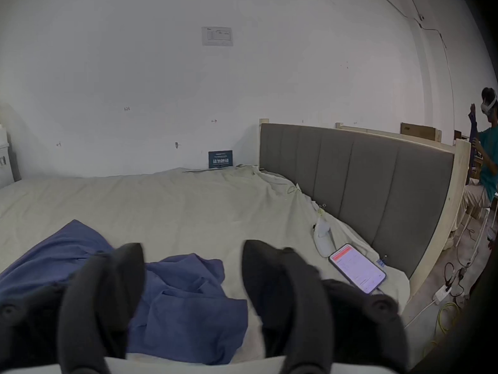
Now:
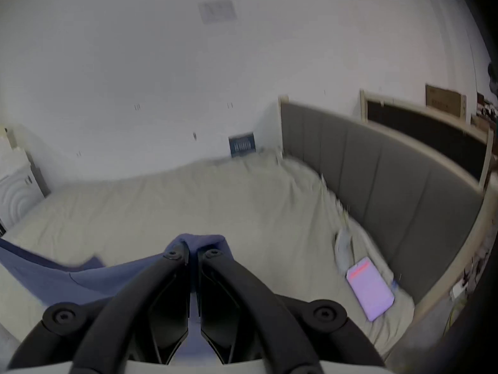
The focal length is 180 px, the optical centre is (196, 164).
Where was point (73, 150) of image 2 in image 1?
[54, 139]
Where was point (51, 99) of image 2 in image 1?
[46, 84]
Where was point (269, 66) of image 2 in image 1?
[254, 91]
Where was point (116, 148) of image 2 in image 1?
[97, 145]
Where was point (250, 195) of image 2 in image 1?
[227, 196]
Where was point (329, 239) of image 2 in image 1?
[307, 230]
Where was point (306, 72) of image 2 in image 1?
[288, 100]
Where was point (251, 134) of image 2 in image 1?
[230, 152]
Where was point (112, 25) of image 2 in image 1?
[121, 28]
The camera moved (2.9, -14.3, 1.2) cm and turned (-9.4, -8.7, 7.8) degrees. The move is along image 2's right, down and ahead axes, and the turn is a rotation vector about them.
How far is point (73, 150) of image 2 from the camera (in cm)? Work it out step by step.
Same point in image 1: (54, 139)
Lens distortion: too large to triangulate
Estimated depth ≈ 129.9 cm
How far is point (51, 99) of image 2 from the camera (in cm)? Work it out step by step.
Same point in image 1: (46, 84)
Lens distortion: too large to triangulate
Estimated depth ≈ 112.7 cm
